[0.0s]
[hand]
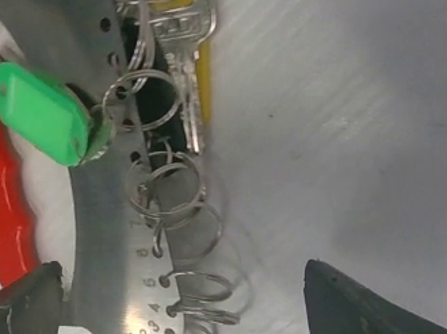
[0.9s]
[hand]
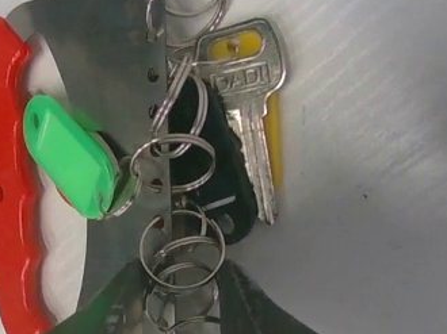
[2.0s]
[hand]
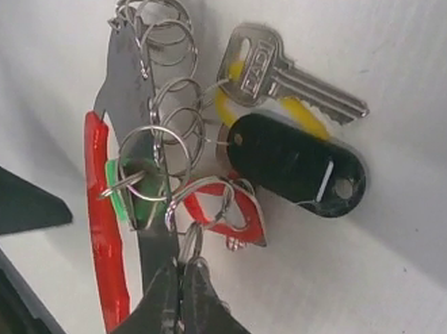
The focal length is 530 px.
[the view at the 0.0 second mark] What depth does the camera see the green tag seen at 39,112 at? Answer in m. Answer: 0.168
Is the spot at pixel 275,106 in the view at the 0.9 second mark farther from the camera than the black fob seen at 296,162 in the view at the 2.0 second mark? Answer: nope
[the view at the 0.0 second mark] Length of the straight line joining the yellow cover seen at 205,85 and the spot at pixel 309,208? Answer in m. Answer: 0.049
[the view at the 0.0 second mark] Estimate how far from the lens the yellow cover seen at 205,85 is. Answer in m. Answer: 0.164
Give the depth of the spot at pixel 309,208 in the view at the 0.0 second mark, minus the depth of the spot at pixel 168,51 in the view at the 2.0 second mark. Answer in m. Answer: -0.039
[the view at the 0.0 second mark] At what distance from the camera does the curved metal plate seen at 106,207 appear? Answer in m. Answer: 0.171
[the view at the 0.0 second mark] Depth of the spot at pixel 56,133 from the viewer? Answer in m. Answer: 0.166
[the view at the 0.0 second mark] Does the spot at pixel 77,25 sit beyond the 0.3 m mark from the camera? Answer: nope
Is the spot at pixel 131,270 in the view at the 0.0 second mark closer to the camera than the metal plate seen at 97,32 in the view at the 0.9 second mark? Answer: nope
